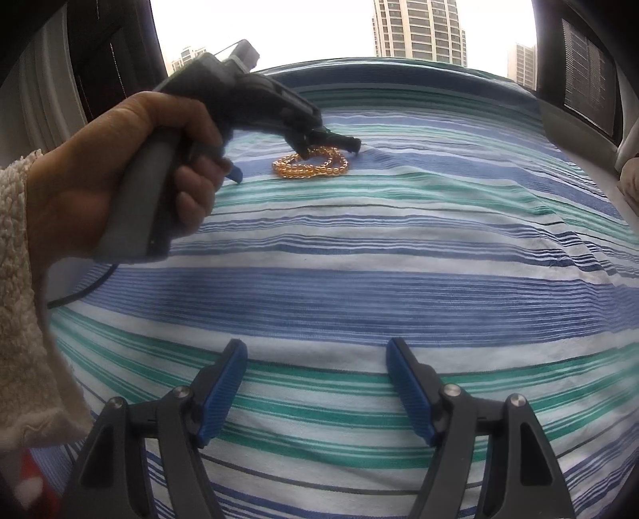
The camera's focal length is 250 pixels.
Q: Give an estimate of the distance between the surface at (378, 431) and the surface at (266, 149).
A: 14.7 inches
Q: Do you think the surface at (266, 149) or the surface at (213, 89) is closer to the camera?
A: the surface at (213, 89)
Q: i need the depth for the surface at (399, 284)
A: 5.7 inches
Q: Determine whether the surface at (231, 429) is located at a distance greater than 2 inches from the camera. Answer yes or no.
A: yes
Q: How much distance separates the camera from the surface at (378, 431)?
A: 3.6 inches
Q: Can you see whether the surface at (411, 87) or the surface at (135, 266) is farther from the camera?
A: the surface at (411, 87)
